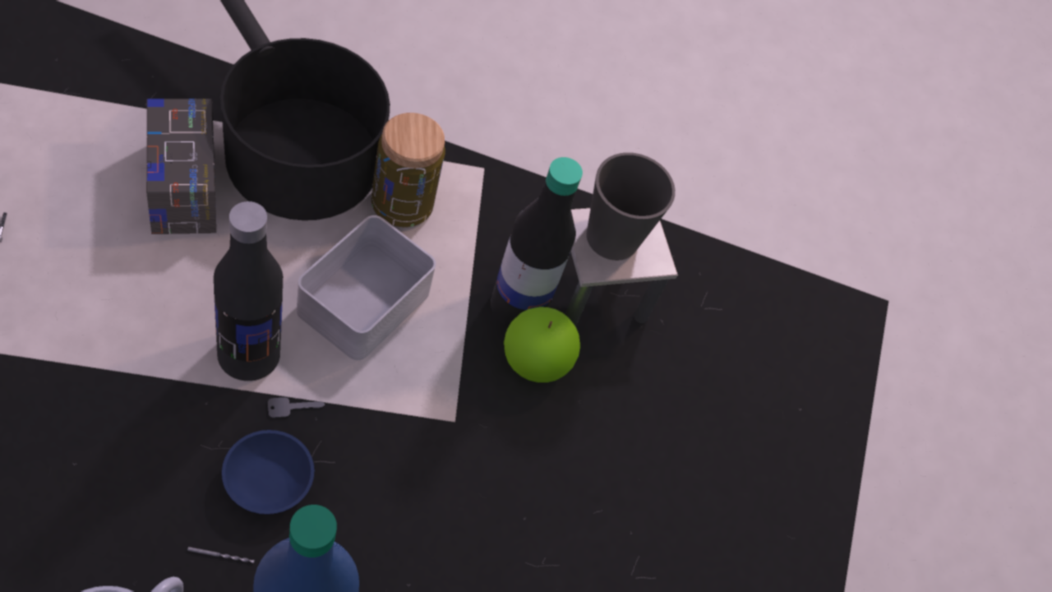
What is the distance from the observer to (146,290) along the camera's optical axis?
3.954 feet

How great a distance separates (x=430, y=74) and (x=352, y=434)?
1.43 m

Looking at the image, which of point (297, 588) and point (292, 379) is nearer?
point (297, 588)

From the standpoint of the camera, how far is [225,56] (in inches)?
94.65

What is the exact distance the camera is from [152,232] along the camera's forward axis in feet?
4.05

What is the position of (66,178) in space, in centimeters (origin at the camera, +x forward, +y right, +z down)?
(125.5, -47.0, -12.0)

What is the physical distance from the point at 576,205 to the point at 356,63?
284 millimetres

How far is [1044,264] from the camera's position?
2520 mm

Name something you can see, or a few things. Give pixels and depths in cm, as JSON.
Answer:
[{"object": "key", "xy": [286, 407], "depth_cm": 116.5}]

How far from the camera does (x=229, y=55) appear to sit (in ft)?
7.90

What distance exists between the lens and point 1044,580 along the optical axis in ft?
7.00

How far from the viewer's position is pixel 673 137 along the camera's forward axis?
2.51 meters

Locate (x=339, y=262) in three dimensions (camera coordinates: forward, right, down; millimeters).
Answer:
(1242, -189, -34)

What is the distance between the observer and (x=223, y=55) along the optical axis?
2.40 meters

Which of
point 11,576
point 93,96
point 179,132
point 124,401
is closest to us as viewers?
point 11,576

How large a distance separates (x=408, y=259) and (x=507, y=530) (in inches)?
11.69

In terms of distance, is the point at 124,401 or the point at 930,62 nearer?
the point at 124,401

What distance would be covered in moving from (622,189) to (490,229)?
17.9 cm
